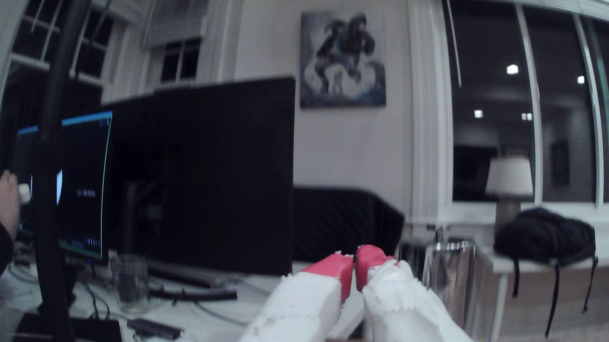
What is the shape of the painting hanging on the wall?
The painting is rectangular.
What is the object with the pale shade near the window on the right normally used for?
It is normally used to provide light.
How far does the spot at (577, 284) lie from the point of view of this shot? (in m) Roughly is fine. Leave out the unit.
1.00
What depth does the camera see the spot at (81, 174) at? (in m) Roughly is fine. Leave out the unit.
0.66
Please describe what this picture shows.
The picture shows an indoor room with computer monitors on a cluttered white desk, a painting on the wall, large windows with darkness outside, a table lamp beside a black backpack, and a white gripper with red tips in the foreground.
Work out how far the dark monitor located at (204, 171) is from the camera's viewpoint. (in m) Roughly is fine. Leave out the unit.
0.69
